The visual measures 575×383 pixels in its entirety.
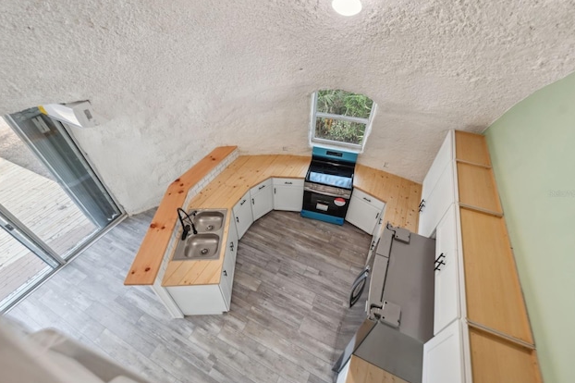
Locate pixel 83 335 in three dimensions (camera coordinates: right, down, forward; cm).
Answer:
(-201, 142, 235)

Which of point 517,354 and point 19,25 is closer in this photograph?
point 517,354

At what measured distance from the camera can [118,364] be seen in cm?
55

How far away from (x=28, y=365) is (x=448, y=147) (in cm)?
267

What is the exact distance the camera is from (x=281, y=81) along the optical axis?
250cm

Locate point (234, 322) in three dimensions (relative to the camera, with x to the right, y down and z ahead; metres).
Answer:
(-0.54, 1.33, 2.44)

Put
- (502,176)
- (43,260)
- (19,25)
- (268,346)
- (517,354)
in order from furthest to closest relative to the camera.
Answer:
(43,260) > (268,346) > (502,176) > (19,25) > (517,354)

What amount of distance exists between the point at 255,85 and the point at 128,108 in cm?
128

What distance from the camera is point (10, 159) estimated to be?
8.43ft

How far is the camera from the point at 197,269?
2.14 m

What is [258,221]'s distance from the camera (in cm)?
338

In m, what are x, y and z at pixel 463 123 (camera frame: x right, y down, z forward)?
(1.66, -0.64, 2.30)

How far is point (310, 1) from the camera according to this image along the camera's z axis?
176 centimetres

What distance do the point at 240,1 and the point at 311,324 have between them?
2.88 metres

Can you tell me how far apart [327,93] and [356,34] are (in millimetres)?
946

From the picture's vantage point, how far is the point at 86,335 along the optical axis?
7.71ft

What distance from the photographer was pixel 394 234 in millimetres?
1784

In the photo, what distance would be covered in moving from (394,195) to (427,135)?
0.73 m

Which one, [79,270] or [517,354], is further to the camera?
[79,270]

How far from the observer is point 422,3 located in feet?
5.34

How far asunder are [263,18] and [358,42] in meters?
0.79

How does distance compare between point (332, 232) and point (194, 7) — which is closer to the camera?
point (194, 7)

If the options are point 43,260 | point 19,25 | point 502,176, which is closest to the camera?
point 19,25
